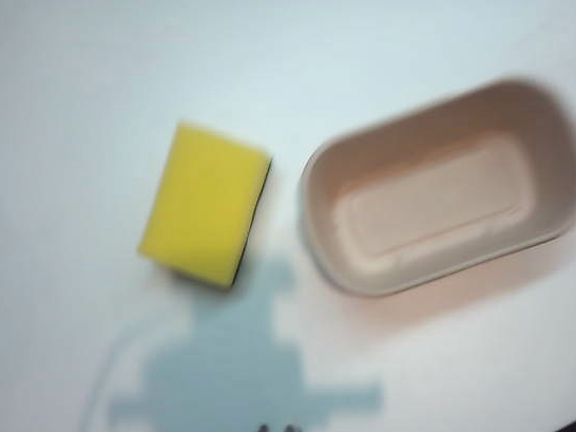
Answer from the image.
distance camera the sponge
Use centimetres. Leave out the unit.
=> 34.2
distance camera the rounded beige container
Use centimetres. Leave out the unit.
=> 36.4
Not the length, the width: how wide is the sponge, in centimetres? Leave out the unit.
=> 6.9
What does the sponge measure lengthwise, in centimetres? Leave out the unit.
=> 10.1
